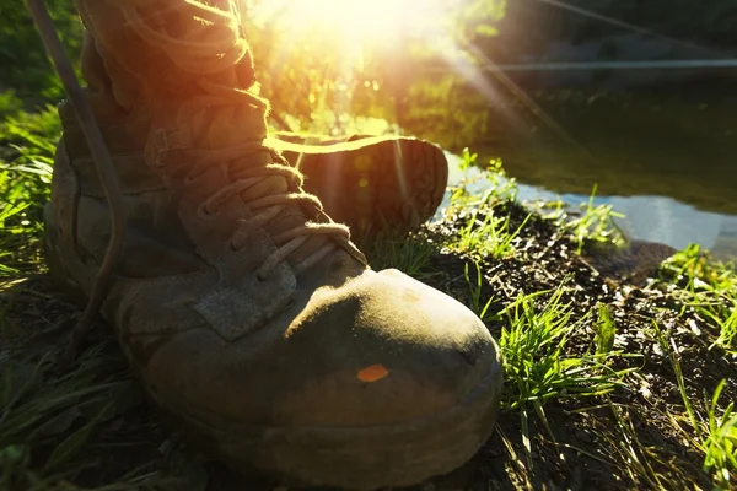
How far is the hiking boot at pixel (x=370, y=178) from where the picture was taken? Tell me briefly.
About 64.6 cm from the camera.
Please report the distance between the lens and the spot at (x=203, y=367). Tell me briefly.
It's roughly 38.9 cm from the lens.
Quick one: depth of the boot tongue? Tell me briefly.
Approximately 44.0 cm.
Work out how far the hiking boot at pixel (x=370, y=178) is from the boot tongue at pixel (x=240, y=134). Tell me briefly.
They're about 22.0 cm apart.
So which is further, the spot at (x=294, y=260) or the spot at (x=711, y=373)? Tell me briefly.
The spot at (x=711, y=373) sits farther back.
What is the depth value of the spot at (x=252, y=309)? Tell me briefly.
Roughly 39.7 cm from the viewpoint.
